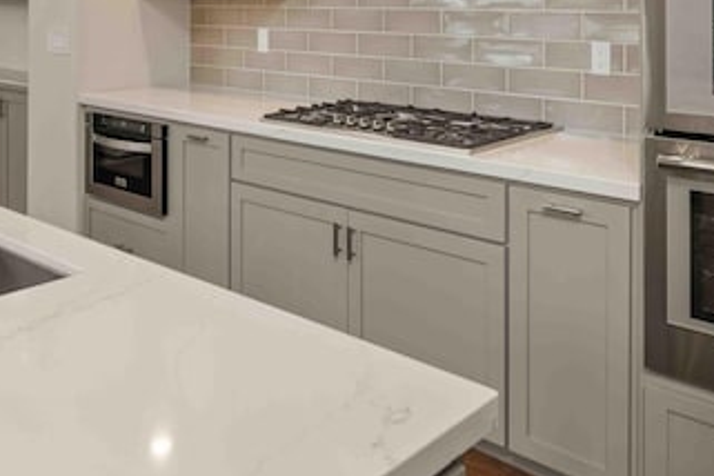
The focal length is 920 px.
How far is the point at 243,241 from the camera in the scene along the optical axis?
3416 mm

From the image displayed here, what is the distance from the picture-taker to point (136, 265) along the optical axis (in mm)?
1596

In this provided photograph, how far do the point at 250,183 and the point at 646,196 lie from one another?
1.56 meters

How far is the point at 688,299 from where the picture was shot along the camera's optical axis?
2.20m

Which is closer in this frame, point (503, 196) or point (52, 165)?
point (503, 196)

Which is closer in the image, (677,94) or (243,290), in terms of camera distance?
(677,94)

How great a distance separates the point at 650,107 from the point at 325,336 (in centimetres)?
128

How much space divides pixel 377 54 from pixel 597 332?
1.70 metres

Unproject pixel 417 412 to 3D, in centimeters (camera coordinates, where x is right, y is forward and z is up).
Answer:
(7, 105, -19)

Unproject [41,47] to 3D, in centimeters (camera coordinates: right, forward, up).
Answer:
(-154, 443, 93)

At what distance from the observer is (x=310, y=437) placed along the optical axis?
987 mm

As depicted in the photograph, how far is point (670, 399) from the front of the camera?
2282 mm

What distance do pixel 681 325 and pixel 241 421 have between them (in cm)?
150

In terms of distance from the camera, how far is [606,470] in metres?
2.47

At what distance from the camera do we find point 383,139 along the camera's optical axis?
285 cm

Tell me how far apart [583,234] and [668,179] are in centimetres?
29

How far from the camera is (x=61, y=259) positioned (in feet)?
5.42

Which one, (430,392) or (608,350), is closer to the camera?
(430,392)

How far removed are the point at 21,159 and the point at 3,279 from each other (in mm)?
3203

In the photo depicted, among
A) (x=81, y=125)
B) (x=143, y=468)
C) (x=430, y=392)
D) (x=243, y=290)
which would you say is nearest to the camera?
(x=143, y=468)

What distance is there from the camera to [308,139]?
3070mm

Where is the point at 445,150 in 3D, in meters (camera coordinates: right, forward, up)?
(0.26, 2.67, 0.26)

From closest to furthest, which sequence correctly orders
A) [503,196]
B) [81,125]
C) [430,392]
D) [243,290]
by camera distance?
[430,392], [503,196], [243,290], [81,125]
